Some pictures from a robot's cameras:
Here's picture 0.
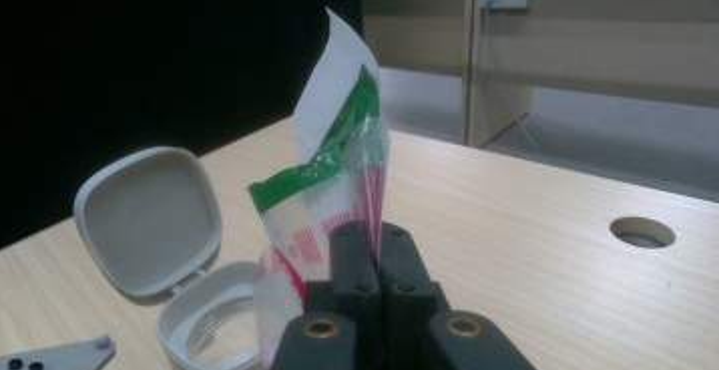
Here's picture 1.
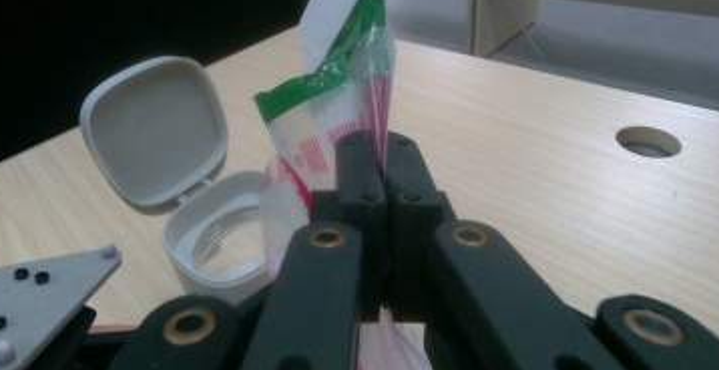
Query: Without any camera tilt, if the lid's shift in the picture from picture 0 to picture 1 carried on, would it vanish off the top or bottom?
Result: top
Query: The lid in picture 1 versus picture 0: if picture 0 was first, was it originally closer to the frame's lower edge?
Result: yes
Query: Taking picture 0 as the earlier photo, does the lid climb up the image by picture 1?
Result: yes
